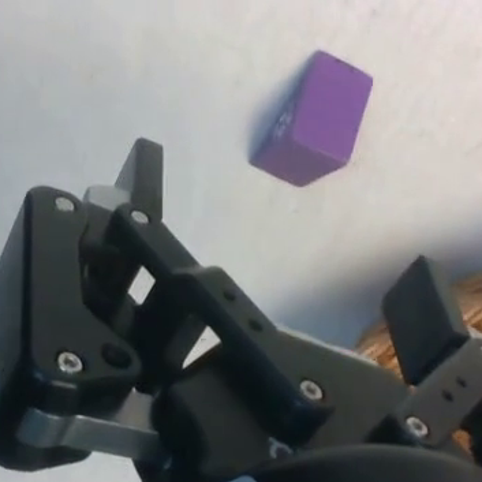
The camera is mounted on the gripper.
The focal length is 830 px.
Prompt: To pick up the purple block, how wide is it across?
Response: Approx. 0.033 m

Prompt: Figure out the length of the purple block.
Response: Approx. 0.057 m

